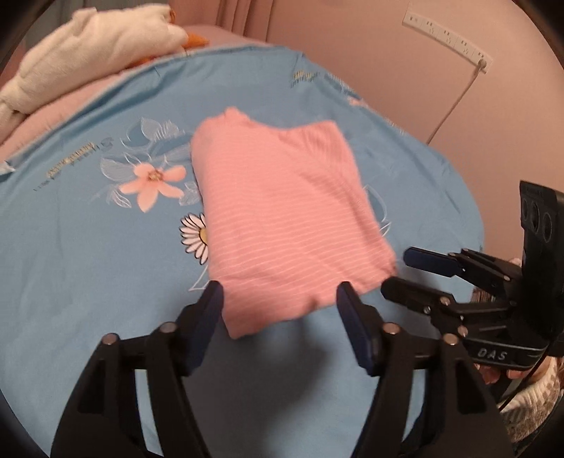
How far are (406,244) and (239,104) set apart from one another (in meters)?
0.354

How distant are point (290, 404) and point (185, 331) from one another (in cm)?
10.9

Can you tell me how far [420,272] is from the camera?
224 mm

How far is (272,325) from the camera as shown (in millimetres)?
155

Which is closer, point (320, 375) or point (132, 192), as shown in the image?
point (320, 375)

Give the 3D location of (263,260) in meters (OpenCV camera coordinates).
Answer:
(-0.015, 0.024, 0.175)

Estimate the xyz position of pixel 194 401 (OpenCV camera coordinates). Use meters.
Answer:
(-0.062, 0.120, 0.108)

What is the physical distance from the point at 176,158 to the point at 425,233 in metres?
0.350

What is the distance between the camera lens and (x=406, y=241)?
0.241 m

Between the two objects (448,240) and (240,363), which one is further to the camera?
(448,240)

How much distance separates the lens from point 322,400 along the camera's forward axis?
124mm

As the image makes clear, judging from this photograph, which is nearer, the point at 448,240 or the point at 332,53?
the point at 448,240

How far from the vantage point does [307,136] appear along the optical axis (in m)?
0.254

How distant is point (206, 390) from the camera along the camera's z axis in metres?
0.116

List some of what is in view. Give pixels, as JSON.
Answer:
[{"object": "blue floral sheet", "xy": [88, 268]}, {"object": "power strip", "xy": [448, 35]}]

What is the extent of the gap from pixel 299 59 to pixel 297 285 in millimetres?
656

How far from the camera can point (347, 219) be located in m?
0.221

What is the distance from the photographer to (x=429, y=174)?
0.386 meters
